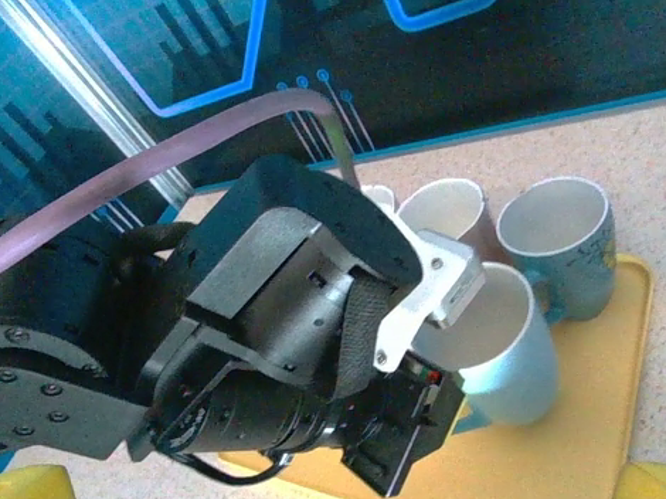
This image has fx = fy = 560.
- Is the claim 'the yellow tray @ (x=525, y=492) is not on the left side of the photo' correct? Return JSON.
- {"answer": "yes"}
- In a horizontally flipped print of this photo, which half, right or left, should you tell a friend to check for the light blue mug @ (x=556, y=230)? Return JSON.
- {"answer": "left"}
